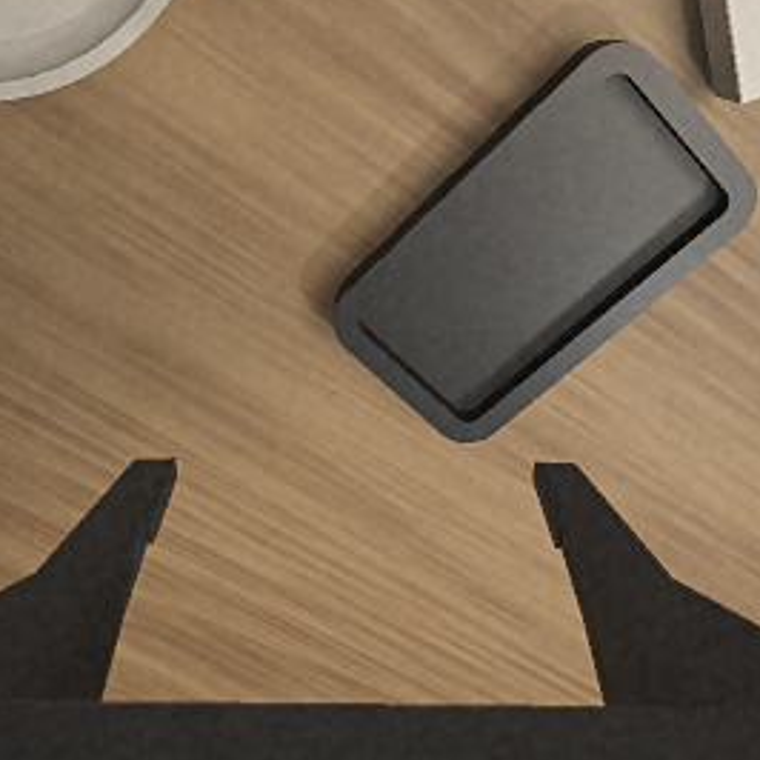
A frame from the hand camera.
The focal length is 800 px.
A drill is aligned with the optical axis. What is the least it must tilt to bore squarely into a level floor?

approximately 26 degrees

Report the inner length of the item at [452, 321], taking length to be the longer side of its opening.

approximately 10.2 cm

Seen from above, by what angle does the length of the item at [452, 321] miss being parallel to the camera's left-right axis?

approximately 45 degrees

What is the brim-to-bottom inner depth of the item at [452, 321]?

approximately 0.8 cm

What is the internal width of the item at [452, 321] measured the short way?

approximately 5.2 cm

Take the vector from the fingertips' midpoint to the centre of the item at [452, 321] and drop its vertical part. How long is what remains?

approximately 5.1 cm

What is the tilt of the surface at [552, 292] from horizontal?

approximately 0 degrees

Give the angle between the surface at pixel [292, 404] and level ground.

approximately 0 degrees

